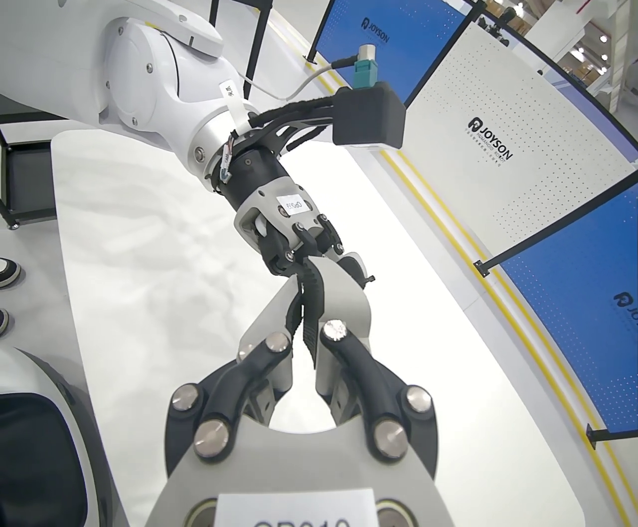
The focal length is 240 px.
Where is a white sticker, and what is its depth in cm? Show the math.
Position in the image: (337, 507)
Edge pixels: (216, 508), (376, 508)
Apparent span = 376 - 216 = 160 px
True span ≈ 3.4 cm
Distance = focal length · true span / apparent span = 240 · 3.4 / 160 = 5.1 cm
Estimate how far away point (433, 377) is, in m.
0.379
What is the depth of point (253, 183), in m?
0.182
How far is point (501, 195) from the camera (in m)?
1.555
